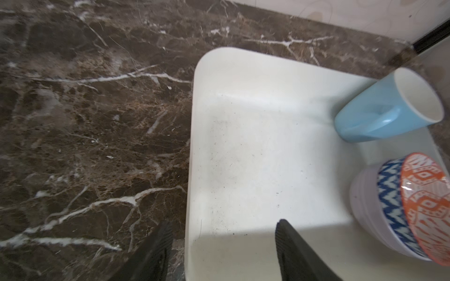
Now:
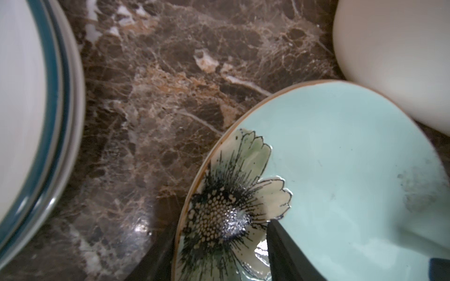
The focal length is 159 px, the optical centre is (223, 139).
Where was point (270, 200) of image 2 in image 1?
out of view
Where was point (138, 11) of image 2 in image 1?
out of view
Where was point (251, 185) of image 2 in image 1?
out of view
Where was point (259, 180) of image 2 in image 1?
out of view
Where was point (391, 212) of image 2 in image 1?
out of view
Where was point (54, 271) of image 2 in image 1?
out of view
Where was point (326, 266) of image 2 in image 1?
out of view
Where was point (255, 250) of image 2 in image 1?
out of view
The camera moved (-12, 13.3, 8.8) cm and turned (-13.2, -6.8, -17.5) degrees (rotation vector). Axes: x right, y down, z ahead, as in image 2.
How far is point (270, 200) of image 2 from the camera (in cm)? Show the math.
Same point in image 1: out of view, so can't triangulate
Depth by eye ~ 10.0 cm
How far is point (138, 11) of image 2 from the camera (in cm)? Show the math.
Same point in image 1: out of view, so can't triangulate
Depth by eye ~ 9.9 cm
